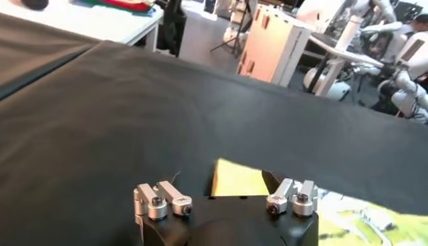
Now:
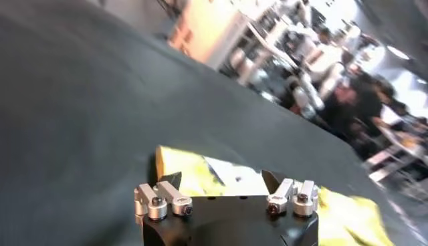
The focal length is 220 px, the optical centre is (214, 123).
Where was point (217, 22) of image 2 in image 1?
[275, 44]
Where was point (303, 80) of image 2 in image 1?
[400, 80]
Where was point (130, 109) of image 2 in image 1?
[181, 124]
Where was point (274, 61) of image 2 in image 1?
[355, 69]
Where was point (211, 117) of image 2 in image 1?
[268, 125]
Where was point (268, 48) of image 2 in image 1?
[340, 55]
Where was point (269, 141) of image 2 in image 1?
[348, 144]
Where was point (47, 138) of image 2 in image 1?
[109, 151]
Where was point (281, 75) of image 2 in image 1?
[370, 83]
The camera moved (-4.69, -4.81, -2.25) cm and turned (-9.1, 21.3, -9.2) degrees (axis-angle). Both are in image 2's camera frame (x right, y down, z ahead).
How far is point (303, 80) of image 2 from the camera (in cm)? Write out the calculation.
Same point in image 1: (400, 80)
Lens distortion: small
With the camera's turn undone = (400, 80) rotated by (9.1, -21.3, 9.2) degrees = (299, 74)
Parallax in y = 74 − 80 = -6 px, too small to triangulate
Depth ≈ 182.1 cm
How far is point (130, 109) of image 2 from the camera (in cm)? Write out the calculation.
Same point in image 1: (181, 124)
Lens distortion: small
With the camera's turn undone = (181, 124) rotated by (9.1, -21.3, 9.2) degrees = (90, 73)
Parallax in x = 90 − 130 = -40 px
Pixels from centre = 90 − 214 = -124 px
Depth = (focal length × move right − pixels from centre × move ahead) ÷ parallax = (220 × (-4.69) − (-124) × (-2.25)) ÷ (-40) = (-1031.8 − 279) ÷ (-40) = -1310.8 ÷ (-40) = 32.8 cm
